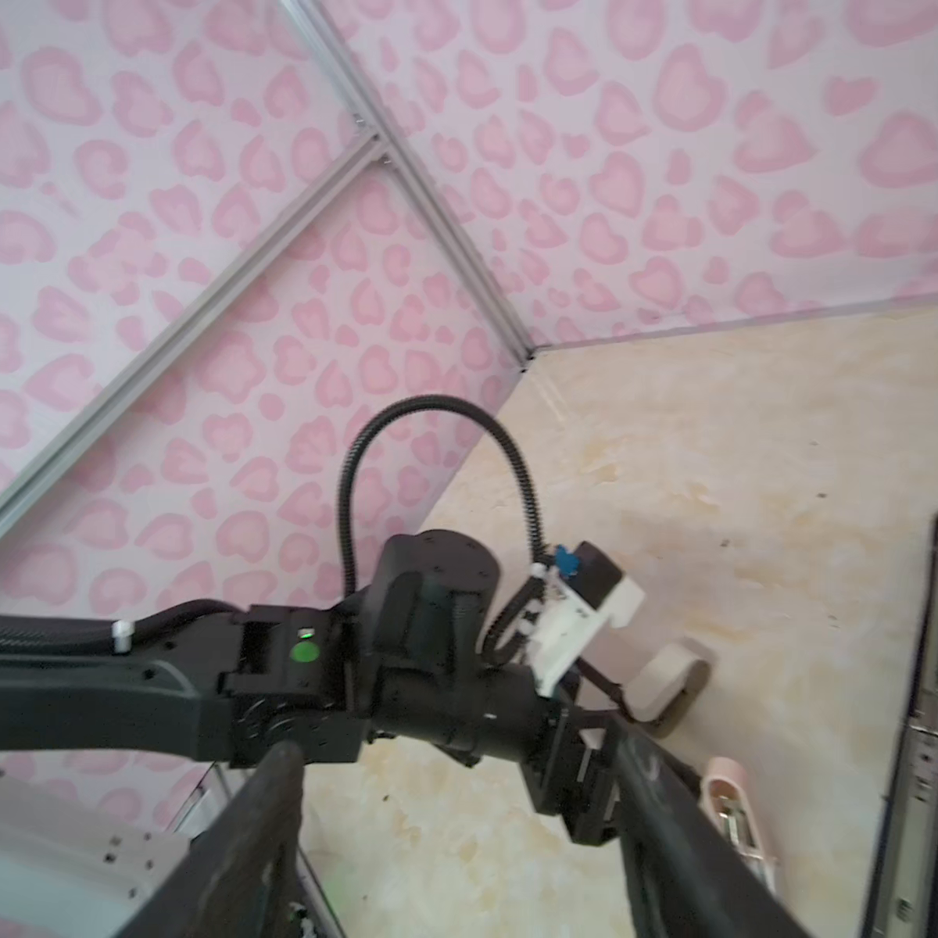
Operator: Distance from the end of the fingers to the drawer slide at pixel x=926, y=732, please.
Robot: Roughly 33.2 cm.
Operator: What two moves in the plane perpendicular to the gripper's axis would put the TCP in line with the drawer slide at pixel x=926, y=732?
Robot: 25.9 cm right and 16.0 cm down.
